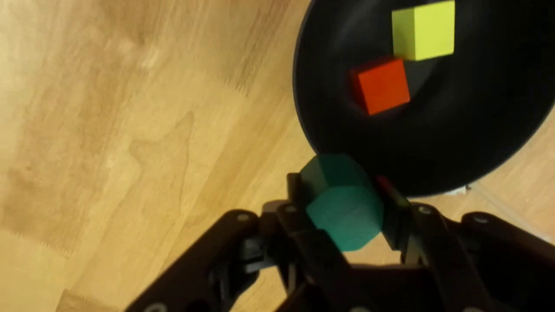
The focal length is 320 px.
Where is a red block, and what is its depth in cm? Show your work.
Pixel: (383, 86)
Endpoints: (374, 65), (389, 109)
Span in the image = √((389 − 374)² + (109 − 65)²) = 46 px
Physical span ≈ 3.6 cm
Depth = focal length × physical span / span in the image = 320 × 3.6 / 46 = 25.0 cm
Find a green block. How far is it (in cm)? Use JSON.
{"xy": [345, 219], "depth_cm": 14.7}
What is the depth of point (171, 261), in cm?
32.0
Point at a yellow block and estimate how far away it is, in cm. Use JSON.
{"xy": [433, 31], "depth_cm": 21.8}
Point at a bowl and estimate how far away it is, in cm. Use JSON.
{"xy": [451, 143], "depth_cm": 24.5}
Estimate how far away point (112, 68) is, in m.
0.245
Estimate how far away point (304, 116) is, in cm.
21.5
